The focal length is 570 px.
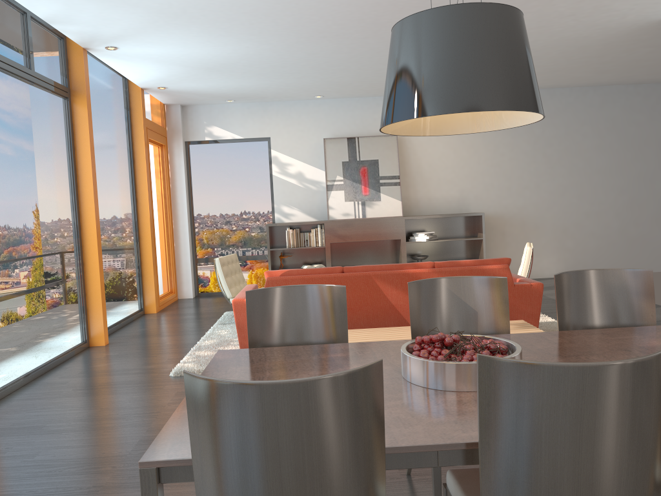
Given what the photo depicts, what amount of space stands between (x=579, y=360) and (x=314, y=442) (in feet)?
4.38

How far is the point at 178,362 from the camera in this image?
526 cm

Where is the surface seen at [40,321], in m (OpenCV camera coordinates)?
(-2.62, 0.71, 5.16)

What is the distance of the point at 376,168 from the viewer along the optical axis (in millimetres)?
9253

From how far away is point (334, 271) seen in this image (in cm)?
476

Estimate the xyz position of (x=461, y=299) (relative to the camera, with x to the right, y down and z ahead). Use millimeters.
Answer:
(646, 277, 2816)

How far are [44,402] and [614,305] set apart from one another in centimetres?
394

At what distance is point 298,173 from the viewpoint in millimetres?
9455

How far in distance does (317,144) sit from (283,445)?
332 inches

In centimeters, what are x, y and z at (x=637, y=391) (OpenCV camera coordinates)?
(68, 33, 126)

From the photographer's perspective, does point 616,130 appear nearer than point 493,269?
No

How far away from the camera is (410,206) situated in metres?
9.53

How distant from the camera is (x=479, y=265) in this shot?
15.7 ft

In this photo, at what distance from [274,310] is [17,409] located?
259 centimetres

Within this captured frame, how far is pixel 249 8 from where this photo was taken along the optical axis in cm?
509

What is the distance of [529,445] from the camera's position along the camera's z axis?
4.29ft

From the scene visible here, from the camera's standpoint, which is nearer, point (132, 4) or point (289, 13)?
point (132, 4)

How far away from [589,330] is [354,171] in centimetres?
684

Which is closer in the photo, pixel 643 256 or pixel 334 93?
pixel 334 93

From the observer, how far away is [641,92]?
951cm

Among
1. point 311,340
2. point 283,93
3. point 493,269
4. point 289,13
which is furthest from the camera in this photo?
point 283,93

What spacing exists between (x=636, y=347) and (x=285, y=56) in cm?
540

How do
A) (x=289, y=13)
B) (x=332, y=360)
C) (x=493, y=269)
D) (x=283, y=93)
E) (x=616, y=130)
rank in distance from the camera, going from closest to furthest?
(x=332, y=360) < (x=493, y=269) < (x=289, y=13) < (x=283, y=93) < (x=616, y=130)
